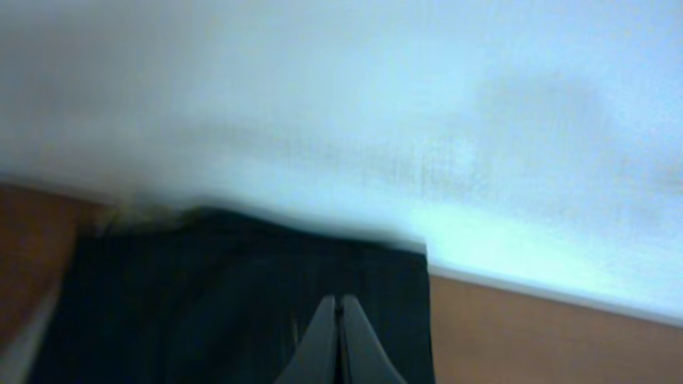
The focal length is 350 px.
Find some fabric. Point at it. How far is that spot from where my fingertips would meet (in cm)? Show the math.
Where the fingertips would meet: at (339, 315), depth ≈ 9.5 cm
Fabric: at (190, 299), depth ≈ 26.8 cm
Forward = object depth − fingertip depth = 26.8 − 9.5 = 17.3 cm
Right of the fingertips ≈ -11.8 cm
Down from the fingertips ≈ 4.9 cm
Distance = √(forward² + right² + down²) = √(17.3² + (-11.8)² + 4.9²) = 21.5 cm
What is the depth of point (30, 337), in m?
0.237
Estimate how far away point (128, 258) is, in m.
0.274
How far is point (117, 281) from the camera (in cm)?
26.4
